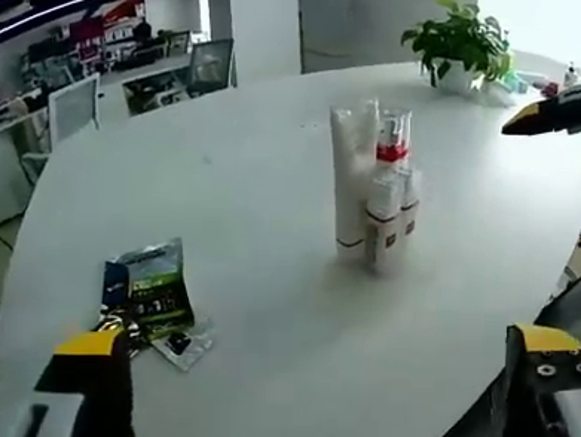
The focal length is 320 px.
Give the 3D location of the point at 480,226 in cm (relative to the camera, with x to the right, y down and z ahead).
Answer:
(26.1, 1.6, 37.8)

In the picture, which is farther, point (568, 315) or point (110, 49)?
point (110, 49)

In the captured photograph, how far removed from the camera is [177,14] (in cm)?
444.6

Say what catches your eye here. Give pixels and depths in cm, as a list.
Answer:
- round white table (269, 323): 30.3 cm
- skincare products (370, 196): 29.0 cm
- potted plant (464, 45): 78.1 cm

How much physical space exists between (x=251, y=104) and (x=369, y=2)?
8.442ft

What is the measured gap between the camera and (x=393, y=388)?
23.0 cm

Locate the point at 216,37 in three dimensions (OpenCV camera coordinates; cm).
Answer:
(-81.2, -183.1, 279.4)

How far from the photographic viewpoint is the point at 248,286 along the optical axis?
1.129ft

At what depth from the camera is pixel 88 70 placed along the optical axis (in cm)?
354.0

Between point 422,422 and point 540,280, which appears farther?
point 540,280

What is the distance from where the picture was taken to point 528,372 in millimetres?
60

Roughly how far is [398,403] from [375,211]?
0.18 meters

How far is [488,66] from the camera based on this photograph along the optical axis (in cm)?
80.7

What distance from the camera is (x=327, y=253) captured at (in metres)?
0.38

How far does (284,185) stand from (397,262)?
24.2 centimetres

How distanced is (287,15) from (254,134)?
102.87 inches

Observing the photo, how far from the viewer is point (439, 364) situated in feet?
0.78

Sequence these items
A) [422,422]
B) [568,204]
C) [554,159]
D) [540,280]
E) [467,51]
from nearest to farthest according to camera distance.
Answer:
[422,422]
[540,280]
[568,204]
[554,159]
[467,51]
